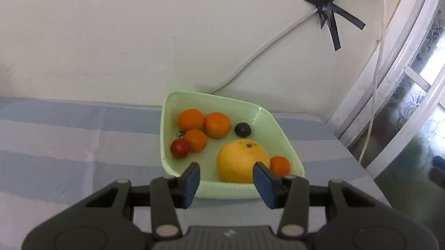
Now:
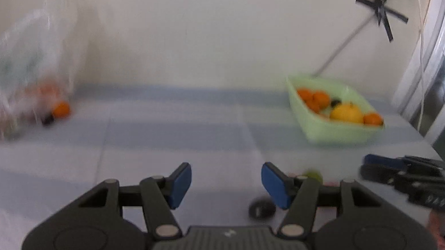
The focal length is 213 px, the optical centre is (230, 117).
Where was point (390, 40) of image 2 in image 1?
[336, 48]
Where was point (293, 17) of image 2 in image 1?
[185, 11]
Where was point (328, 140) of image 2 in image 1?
[201, 196]
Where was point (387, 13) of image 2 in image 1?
[336, 14]
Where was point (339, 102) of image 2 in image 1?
[248, 127]
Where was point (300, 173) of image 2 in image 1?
hidden
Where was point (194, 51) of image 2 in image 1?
[59, 59]
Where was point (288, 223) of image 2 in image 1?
on the gripper
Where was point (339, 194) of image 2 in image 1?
on the gripper
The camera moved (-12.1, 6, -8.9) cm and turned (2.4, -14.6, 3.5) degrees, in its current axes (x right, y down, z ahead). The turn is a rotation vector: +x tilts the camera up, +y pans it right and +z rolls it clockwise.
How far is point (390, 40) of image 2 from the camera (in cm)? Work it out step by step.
Same point in image 1: (336, 48)
Lens distortion: too large to triangulate
Depth ≈ 42.3 cm
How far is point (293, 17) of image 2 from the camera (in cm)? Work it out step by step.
Same point in image 1: (185, 11)
Lens distortion: too large to triangulate
Depth ≈ 35.9 cm
